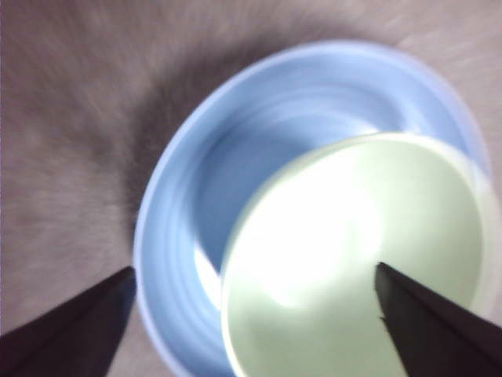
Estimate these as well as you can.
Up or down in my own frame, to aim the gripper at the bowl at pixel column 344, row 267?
Down.

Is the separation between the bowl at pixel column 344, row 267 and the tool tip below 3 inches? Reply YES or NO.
NO.

